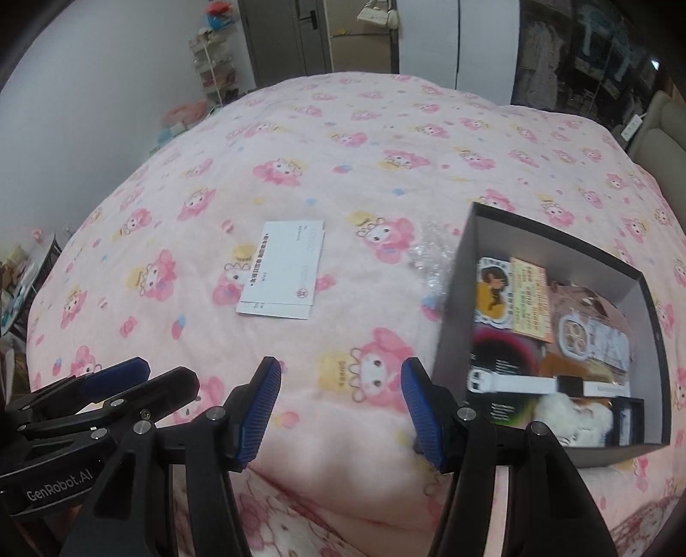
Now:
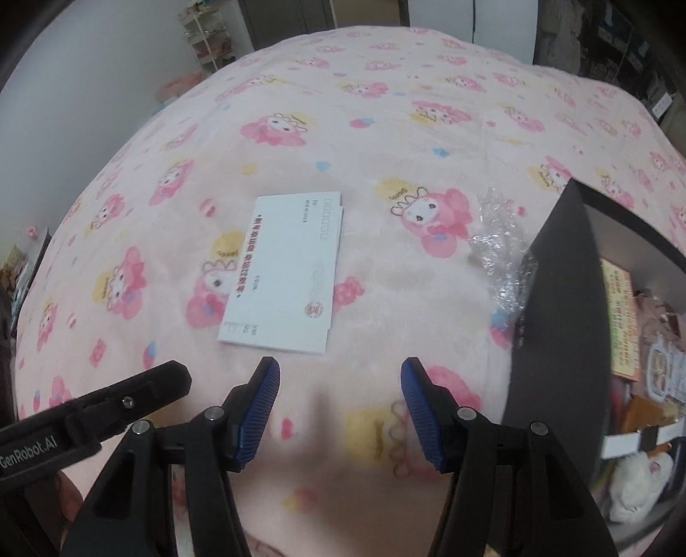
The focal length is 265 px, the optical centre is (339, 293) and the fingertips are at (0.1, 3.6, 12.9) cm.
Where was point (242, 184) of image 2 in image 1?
[254, 211]
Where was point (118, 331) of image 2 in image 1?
[150, 310]
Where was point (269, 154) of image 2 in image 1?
[274, 191]
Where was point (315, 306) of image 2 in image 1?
[303, 291]
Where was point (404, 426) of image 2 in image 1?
[359, 364]
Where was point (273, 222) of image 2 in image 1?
[276, 239]
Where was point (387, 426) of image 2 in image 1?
[347, 364]
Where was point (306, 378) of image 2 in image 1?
[295, 335]
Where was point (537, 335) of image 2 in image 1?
[456, 312]
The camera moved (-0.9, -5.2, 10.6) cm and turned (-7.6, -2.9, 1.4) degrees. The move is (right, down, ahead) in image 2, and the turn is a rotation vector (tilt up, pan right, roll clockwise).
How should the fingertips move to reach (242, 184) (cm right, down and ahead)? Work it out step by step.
Match in image 1: (254, 211)
Lens distortion: too large to triangulate
Depth by eye: about 26.2 cm
Right of the camera: about -10.7 cm
Down from the camera: about -12.2 cm
From the fingertips = (right, down, depth) - fingertips = (-10.7, -12.2, 26.2) - (0.1, 3.6, 12.9) = (-10.8, -15.8, 13.3) cm
If I closed now, would that point be between the fingertips? no
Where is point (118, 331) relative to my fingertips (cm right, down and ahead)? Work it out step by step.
Match in image 1: (150, 310)
Lens distortion: too large to triangulate
Depth by eye: about 21.2 cm
Right of the camera: about -23.9 cm
Down from the camera: about 4.1 cm
From the fingertips = (right, down, depth) - fingertips = (-23.9, 4.1, 21.2) - (0.1, 3.6, 12.9) = (-24.0, 0.5, 8.3) cm
If I closed now, would that point be between the fingertips? no
